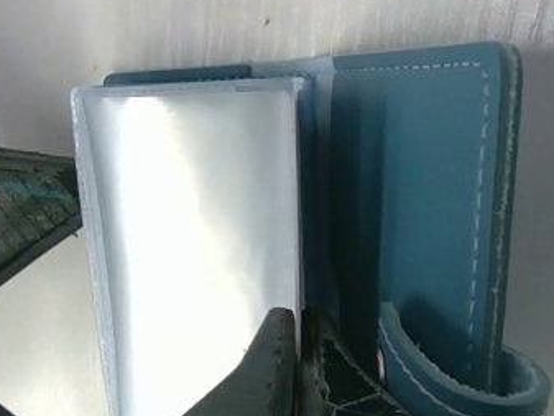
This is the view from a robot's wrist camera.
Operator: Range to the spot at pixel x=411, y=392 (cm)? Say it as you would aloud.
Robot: twelve centimetres
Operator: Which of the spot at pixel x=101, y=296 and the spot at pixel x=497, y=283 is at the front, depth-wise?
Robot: the spot at pixel x=497, y=283
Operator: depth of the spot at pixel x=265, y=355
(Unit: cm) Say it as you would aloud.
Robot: eleven centimetres
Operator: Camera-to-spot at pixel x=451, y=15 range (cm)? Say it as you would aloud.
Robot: fourteen centimetres
